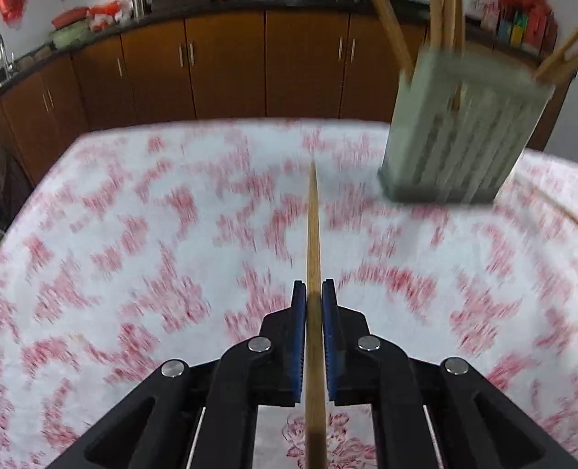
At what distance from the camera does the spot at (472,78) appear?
about 14.3 cm

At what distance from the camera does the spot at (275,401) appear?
about 6.7 cm

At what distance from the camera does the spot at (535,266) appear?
about 18.8 cm

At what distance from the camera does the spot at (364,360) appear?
about 7.3 cm

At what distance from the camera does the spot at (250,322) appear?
about 17.2 cm

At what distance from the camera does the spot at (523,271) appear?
about 18.6 cm

